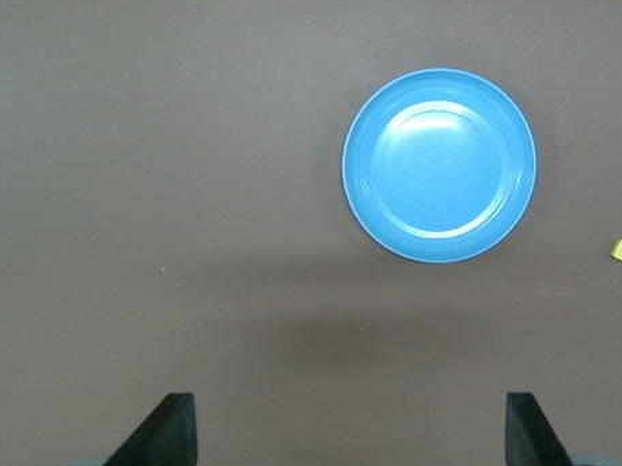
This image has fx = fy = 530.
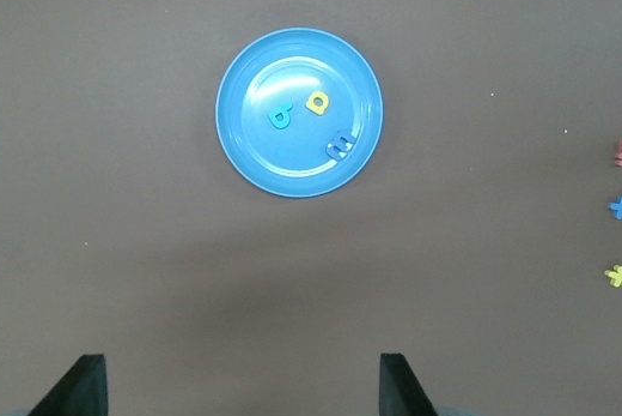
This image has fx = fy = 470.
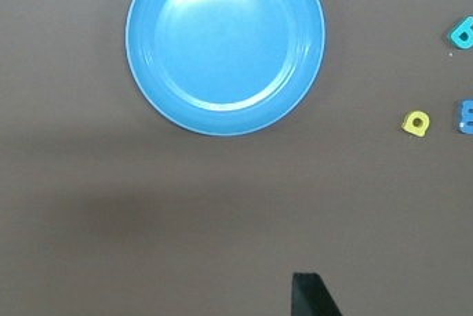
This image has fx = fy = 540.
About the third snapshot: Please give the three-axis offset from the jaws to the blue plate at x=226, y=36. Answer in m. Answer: 0.068 metres right; 0.076 metres up; 0.389 metres forward
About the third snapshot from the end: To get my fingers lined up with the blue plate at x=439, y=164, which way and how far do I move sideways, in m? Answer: 0.066 metres right
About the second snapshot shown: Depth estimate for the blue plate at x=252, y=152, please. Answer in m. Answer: 0.565 metres
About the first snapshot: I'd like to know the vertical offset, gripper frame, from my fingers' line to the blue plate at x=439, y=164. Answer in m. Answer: 0.070 metres up
